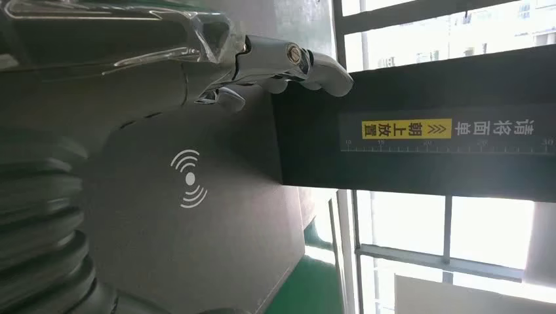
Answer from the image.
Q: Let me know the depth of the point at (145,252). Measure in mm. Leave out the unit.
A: 234
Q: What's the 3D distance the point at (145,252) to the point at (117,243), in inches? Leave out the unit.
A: 1.1
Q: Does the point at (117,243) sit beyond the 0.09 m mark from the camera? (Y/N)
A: Y.
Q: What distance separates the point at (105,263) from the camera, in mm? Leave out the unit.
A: 205
